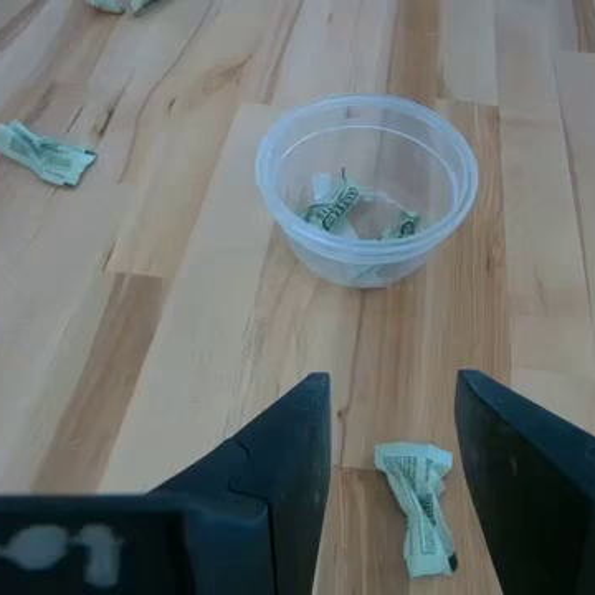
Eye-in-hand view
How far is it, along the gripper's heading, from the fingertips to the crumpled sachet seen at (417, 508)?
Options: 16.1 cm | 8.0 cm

8.0 cm

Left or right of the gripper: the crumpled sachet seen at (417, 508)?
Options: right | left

right

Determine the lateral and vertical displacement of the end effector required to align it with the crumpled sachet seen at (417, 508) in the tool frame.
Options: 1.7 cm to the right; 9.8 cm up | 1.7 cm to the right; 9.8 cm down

1.7 cm to the right; 9.8 cm down

